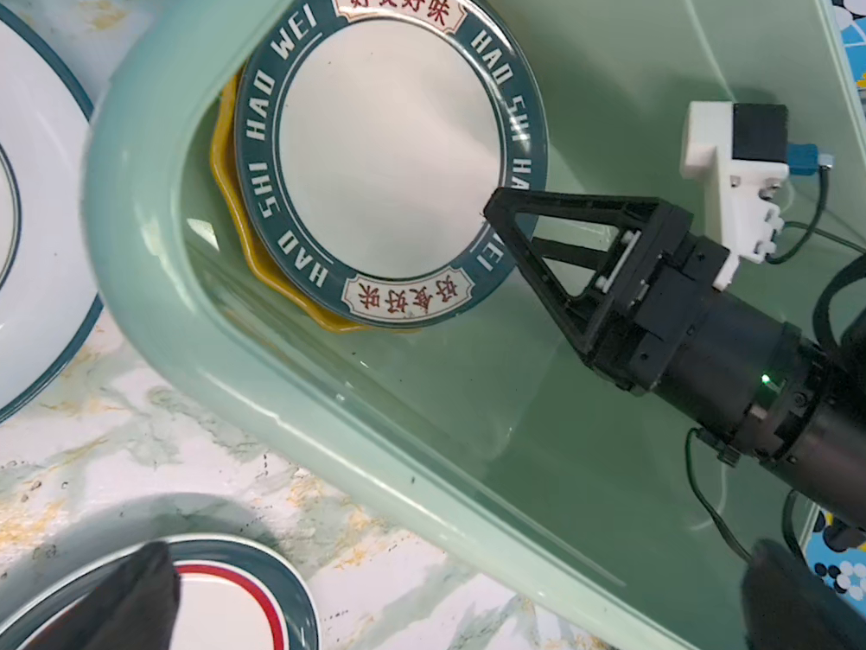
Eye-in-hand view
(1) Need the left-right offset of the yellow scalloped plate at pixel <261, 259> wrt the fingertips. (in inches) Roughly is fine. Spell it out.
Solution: Left: four inches
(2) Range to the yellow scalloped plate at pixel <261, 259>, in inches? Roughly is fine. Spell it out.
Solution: Twelve inches
